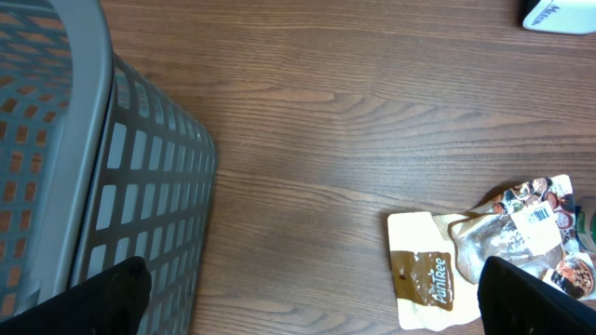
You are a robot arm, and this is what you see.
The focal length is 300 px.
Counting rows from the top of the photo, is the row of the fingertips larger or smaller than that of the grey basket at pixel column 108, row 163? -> The row number is larger for the fingertips.
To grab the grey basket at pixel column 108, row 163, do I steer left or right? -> Left, judging by the image.
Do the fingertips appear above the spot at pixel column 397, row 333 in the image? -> Yes.
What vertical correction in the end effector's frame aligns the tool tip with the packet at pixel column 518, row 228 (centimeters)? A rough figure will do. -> In the gripper's own frame, the vertical correction needed to align with the packet at pixel column 518, row 228 is 13cm down.
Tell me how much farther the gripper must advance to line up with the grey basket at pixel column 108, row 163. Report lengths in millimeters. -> That'd be 78mm.
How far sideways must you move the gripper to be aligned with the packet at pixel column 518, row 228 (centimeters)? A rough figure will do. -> 24cm to the right to line up with the packet at pixel column 518, row 228.
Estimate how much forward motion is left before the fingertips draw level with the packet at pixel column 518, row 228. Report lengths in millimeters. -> Still 200mm.
